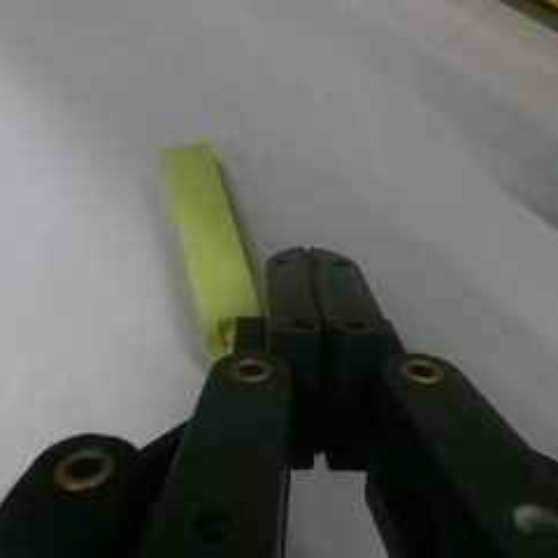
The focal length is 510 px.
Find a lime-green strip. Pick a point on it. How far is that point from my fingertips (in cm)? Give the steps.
Where the fingertips would meet: pixel (306, 317), depth ≈ 11.2 cm
Lime-green strip: pixel (224, 294), depth ≈ 9.3 cm
Ahead = object depth − fingertip depth = 9.3 − 11.2 = -1.9 cm
Right of the fingertips ≈ -1.7 cm
Down from the fingertips ≈ -0.6 cm
Distance = √(ahead² + right² + down²) = √((-1.9)² + (-1.7)² + (-0.6)²) = 2.6 cm
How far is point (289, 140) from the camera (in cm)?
14.3
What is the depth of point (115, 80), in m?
0.153
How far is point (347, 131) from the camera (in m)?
0.146
